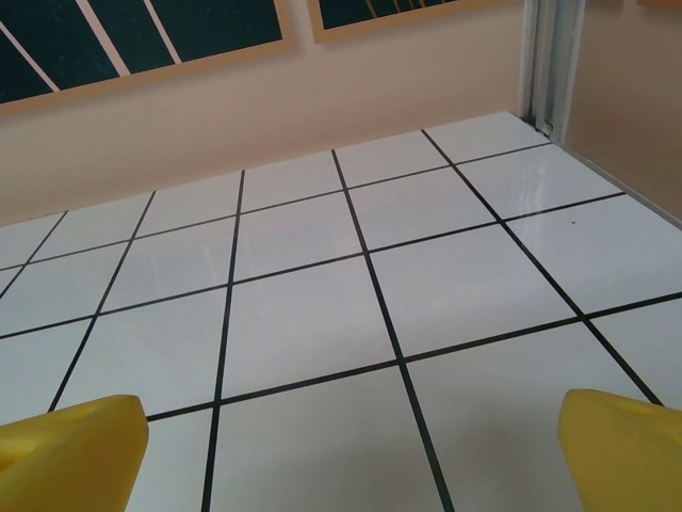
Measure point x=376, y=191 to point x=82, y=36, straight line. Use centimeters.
32
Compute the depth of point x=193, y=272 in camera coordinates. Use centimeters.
32
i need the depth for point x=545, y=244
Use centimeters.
27
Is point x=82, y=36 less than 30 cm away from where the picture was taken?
No.
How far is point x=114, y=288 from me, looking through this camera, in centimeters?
32
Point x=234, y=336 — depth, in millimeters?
259
